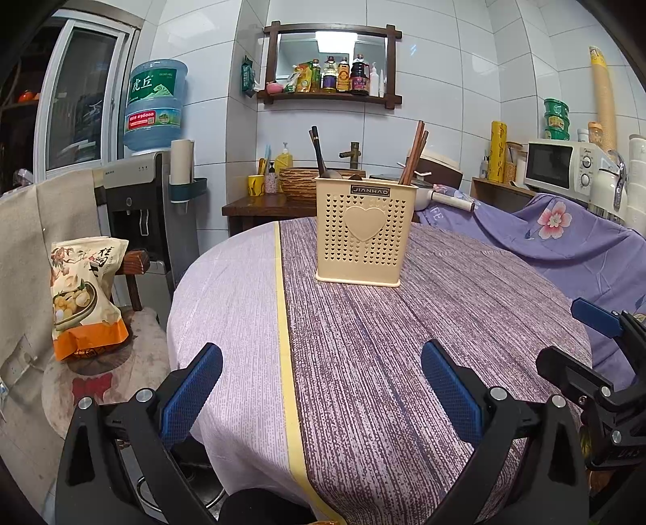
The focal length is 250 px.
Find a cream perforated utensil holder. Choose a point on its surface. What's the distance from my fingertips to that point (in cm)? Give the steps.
Where the fingertips would meet: at (322, 336), depth ≈ 13.1 cm
Cream perforated utensil holder: at (362, 217), depth ≈ 33.2 cm
Ahead = object depth − fingertip depth = 33.2 − 13.1 = 20.1 cm
Right of the fingertips ≈ 5.5 cm
Down from the fingertips ≈ -10.9 cm
Total distance = √(ahead² + right² + down²) = √(20.1² + 5.5² + (-10.9)²) = 23.5 cm
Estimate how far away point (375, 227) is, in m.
0.336
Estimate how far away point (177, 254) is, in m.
0.896
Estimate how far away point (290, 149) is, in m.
1.246
